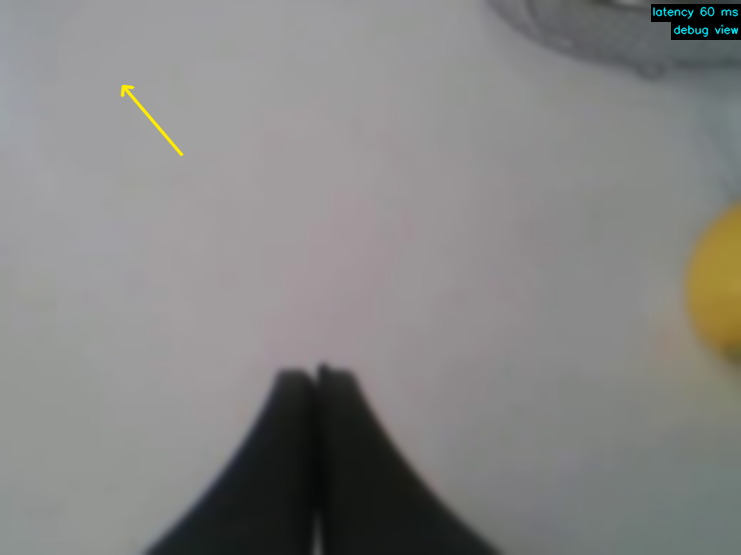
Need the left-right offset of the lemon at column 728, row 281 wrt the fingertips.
The lateral shift required before the jaws line up with the lemon at column 728, row 281 is 121mm to the right.
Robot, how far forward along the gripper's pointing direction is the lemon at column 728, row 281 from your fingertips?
Projected onto the approach axis, the distance from the fingertips to the lemon at column 728, row 281 comes to 87mm.
